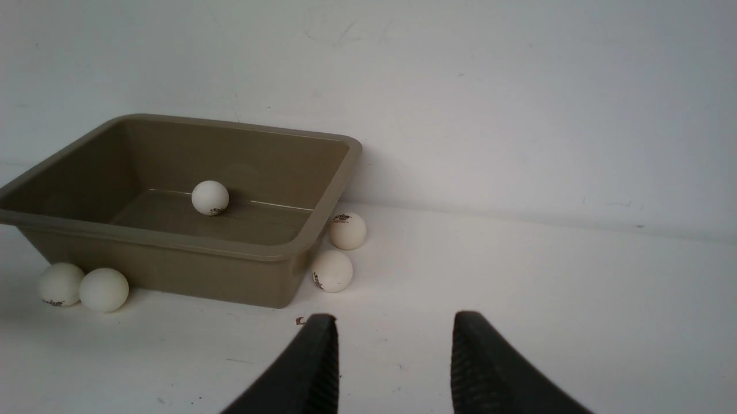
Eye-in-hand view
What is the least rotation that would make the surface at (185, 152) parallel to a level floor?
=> ~90 deg.
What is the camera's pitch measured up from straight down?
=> ~58 deg.
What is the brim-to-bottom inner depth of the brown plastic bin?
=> ~9.7 centimetres.
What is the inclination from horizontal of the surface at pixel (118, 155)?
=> ~85 deg.
